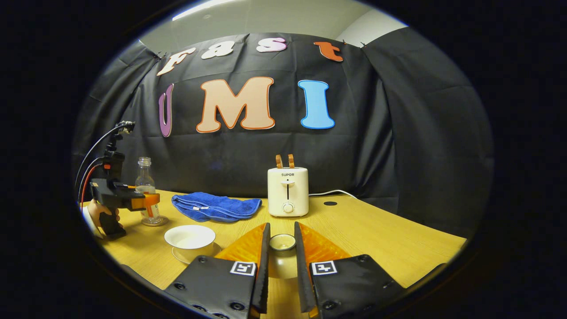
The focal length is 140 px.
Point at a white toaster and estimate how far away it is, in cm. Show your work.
Position in the image: (288, 180)
Edges: (267, 191), (308, 191)
Size in the image = 308 − 267 = 41 px
Physical size ≈ 13.1 cm
Depth = focal length × physical size ÷ size in the image = 140 × 13.1 ÷ 41 = 44.7 cm
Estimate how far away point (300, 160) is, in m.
0.678
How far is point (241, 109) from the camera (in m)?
0.628
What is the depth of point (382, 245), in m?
0.198
